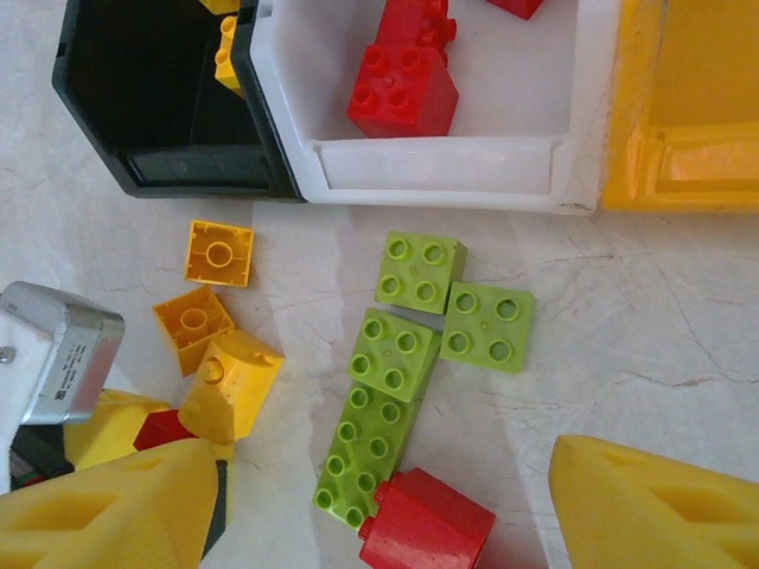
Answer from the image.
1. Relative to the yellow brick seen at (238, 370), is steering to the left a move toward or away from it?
toward
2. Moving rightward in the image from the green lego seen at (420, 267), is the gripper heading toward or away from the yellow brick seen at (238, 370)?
away from
